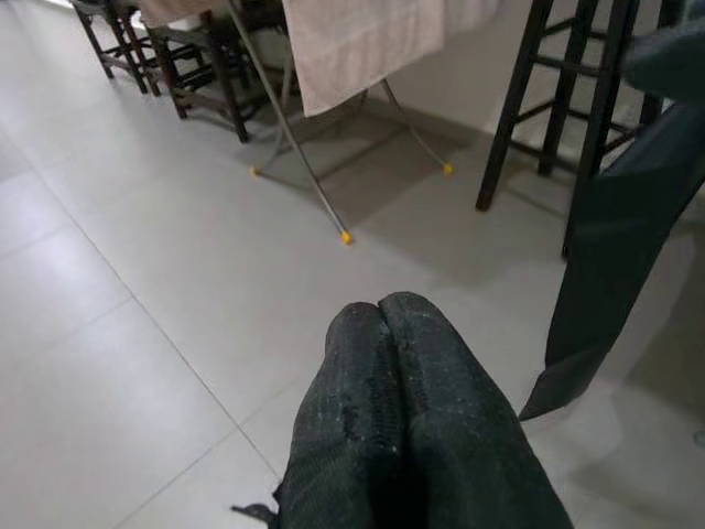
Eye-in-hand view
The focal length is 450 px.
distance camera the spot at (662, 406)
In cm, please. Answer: The spot at (662, 406) sits about 83.1 centimetres away.
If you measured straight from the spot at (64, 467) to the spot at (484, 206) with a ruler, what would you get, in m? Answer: Estimated: 1.118 metres.
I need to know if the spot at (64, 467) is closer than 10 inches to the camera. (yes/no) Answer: No.
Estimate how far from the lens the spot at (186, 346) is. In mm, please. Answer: Roughly 1034 millimetres from the viewpoint.
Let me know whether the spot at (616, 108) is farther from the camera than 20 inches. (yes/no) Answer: Yes.
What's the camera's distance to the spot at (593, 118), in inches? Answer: 36.0 inches or so.
